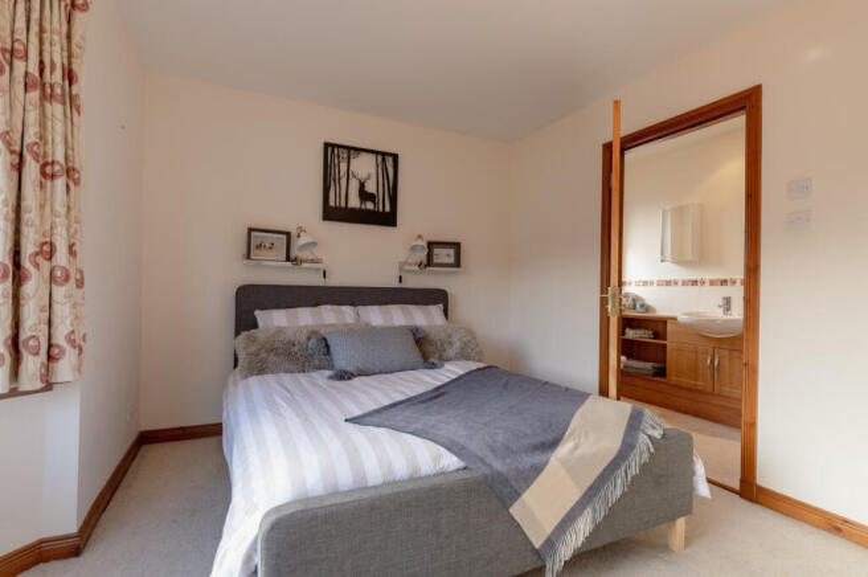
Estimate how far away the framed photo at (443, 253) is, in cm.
350.7
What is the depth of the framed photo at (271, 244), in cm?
290.6
